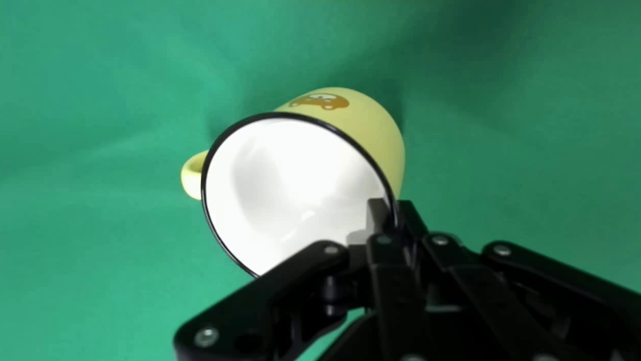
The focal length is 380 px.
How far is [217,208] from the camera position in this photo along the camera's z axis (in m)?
0.18

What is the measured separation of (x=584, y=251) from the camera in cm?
28.0

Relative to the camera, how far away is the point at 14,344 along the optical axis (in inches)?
13.64

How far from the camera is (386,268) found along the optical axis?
0.336 ft

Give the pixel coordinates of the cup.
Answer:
[372,129]

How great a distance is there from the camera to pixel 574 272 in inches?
4.24

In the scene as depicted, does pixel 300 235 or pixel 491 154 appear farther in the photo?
pixel 491 154

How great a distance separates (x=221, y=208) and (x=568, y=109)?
8.80 inches

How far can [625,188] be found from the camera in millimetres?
259

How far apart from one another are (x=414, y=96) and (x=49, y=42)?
23.3 cm

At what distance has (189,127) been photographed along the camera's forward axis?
0.26m

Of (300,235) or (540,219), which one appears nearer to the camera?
(300,235)

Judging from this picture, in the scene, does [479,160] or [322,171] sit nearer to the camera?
[322,171]

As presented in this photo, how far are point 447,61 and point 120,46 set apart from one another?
204mm

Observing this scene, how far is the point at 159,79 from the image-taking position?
245 mm

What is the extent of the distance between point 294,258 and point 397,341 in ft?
0.16

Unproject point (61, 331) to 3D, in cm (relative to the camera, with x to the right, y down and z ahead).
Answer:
(-23.1, 13.4, 33.7)

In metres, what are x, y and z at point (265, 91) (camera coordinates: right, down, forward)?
(-0.036, -0.058, 0.244)
